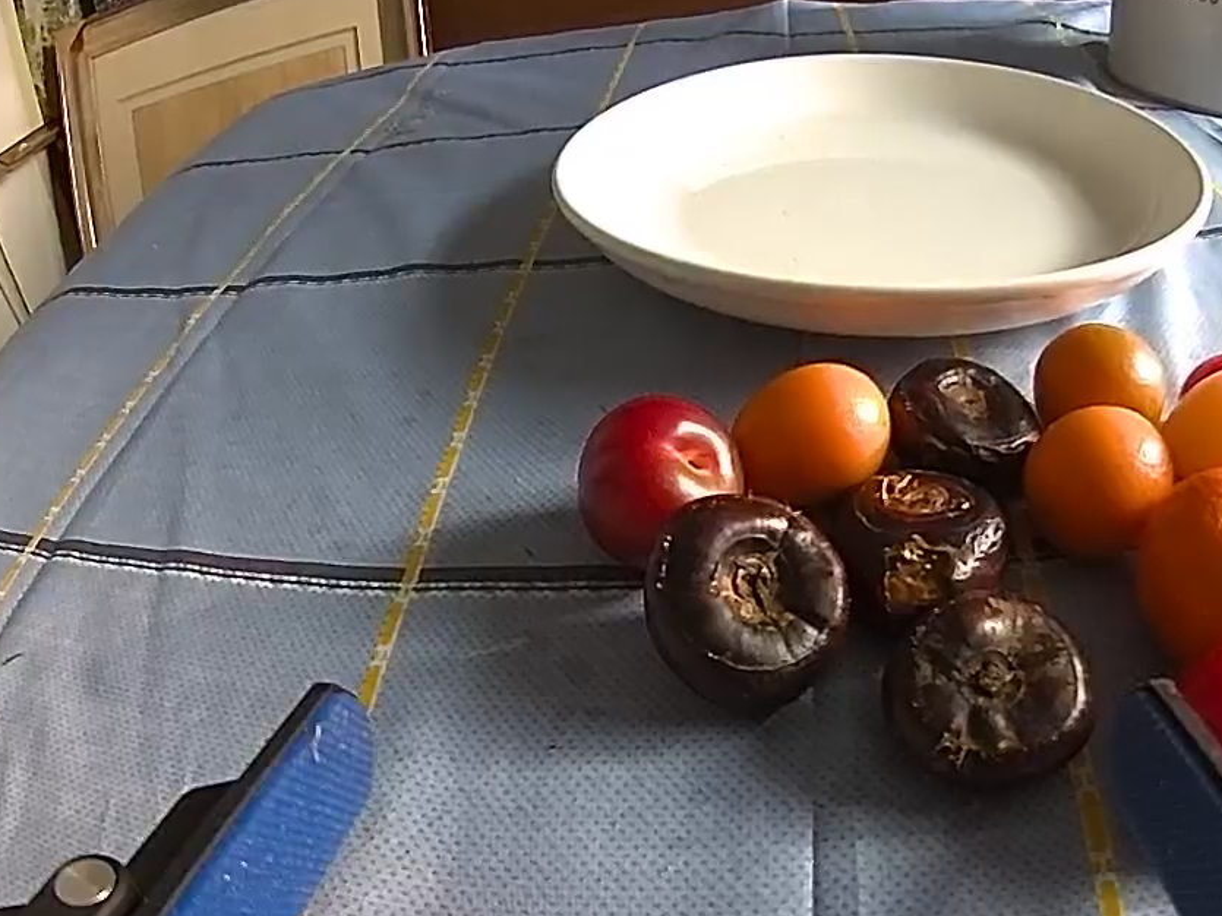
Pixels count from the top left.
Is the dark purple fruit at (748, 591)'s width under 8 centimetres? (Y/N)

Y.

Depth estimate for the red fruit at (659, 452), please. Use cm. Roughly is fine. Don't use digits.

Twenty centimetres.

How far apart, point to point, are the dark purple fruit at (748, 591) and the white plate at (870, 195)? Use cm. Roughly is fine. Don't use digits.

Twenty-three centimetres.

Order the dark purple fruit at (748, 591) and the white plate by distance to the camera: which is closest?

The dark purple fruit.

